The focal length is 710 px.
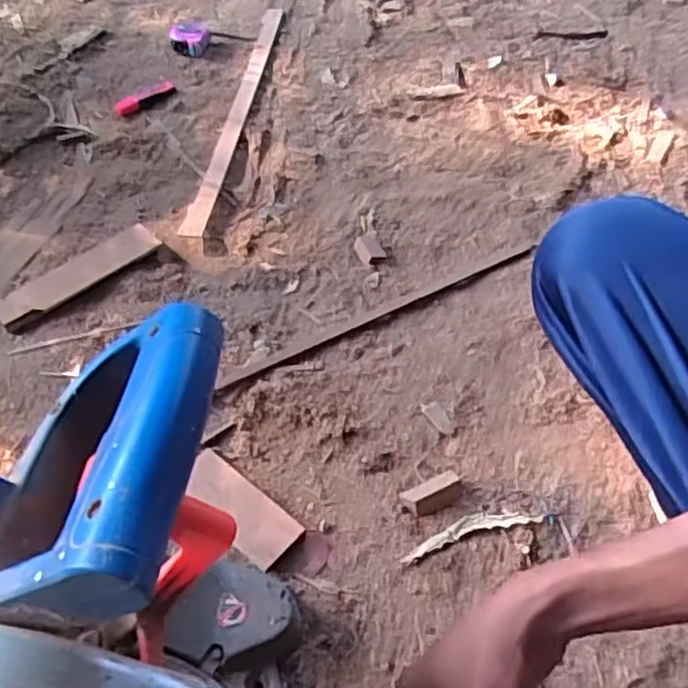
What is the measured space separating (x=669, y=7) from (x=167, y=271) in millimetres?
1131

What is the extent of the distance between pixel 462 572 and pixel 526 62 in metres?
0.898

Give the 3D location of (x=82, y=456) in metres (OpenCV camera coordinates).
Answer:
(-0.128, 0.054, 0.345)

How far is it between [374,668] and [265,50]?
37.59 inches

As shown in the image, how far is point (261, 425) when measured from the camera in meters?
0.729

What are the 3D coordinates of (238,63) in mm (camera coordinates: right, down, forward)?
(-172, -458, 1128)

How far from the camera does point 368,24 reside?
4.101 feet

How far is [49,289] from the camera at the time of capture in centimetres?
79.8

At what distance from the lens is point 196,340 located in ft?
1.046

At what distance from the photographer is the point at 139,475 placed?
0.269m

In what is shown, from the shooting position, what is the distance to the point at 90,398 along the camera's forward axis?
0.353m

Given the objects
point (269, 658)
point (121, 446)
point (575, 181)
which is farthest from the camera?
point (575, 181)

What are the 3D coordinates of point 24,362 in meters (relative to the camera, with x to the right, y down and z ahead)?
(-0.346, 0.020, 0.754)

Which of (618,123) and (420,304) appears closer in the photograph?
(420,304)

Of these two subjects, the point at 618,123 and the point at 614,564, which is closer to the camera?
the point at 614,564

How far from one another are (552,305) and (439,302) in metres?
0.352

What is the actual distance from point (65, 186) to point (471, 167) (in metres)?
0.565

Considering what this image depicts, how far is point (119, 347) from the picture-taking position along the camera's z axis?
350 mm

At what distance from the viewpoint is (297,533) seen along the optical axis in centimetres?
64.1

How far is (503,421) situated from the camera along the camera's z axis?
75.1cm

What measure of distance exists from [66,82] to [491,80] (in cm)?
68.2

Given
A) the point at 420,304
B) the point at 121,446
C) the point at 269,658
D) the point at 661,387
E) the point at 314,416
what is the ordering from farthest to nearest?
1. the point at 420,304
2. the point at 314,416
3. the point at 269,658
4. the point at 661,387
5. the point at 121,446

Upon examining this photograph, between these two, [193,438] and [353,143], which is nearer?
[193,438]
